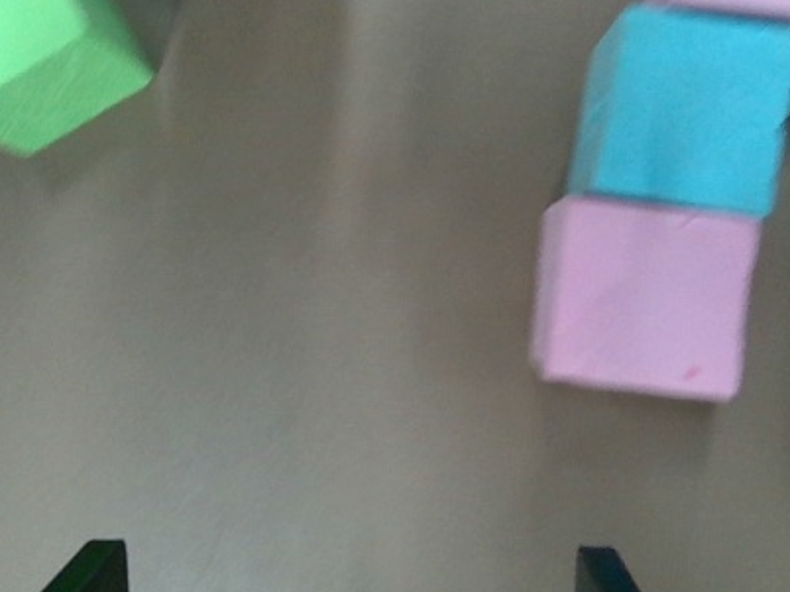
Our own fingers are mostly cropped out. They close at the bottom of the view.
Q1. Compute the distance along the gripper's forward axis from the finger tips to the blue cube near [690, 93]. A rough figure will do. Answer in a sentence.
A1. The forward offset of the blue cube near [690, 93] from the gripper's fingertips along the approach axis is 9 cm.

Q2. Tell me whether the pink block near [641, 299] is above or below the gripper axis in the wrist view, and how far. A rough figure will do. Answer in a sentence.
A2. In the gripper frame, the vertical correction needed to align with the pink block near [641, 299] is 5 cm up.

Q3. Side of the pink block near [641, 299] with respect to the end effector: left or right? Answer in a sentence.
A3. Compared with the jaws, the pink block near [641, 299] is off to the right.

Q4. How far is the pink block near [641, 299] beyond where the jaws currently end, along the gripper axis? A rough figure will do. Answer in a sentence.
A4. Along where the gripper points, the separation between its tips and the pink block near [641, 299] is 9 cm.

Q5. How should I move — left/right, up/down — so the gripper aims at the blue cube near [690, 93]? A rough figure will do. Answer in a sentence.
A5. To aim the arm at the blue cube near [690, 93], jog it 10 cm right and 12 cm up.

